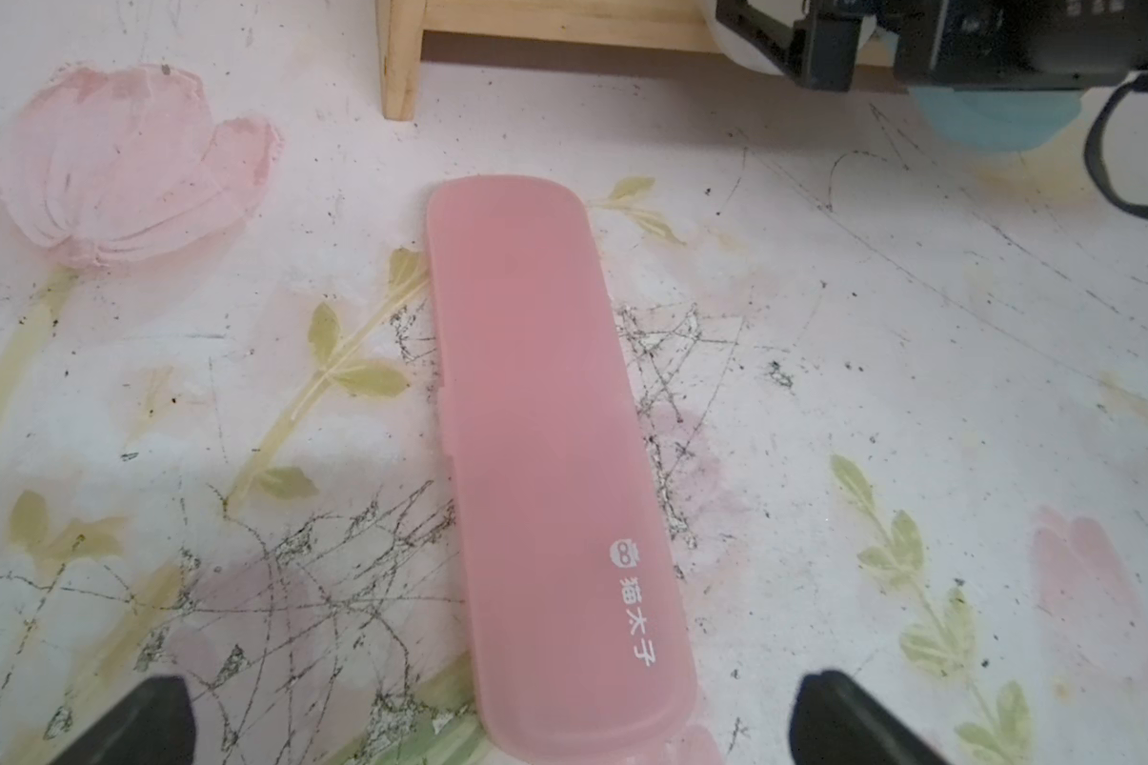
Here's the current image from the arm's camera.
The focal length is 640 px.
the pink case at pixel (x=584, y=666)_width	7.6 centimetres
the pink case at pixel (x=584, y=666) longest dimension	21.3 centimetres
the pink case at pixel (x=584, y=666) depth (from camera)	20.8 centimetres
